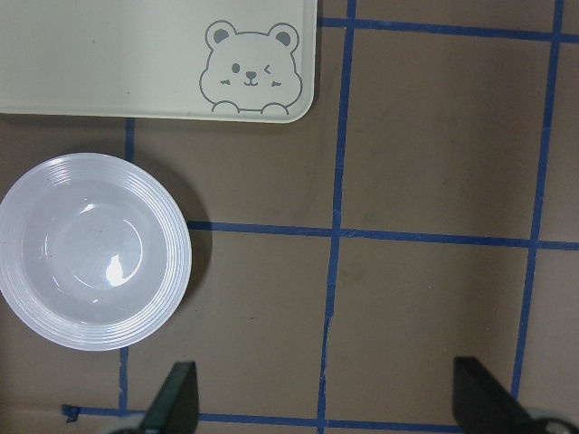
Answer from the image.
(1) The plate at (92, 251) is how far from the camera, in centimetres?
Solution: Close to 49.1 centimetres.
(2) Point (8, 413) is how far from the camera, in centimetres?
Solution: Close to 51.9 centimetres.
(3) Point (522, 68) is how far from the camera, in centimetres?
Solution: Close to 48.0 centimetres.
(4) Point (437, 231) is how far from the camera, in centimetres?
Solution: Close to 50.0 centimetres.
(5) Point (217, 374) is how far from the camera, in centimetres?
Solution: Close to 51.6 centimetres.
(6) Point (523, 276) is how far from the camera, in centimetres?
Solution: Close to 50.7 centimetres.
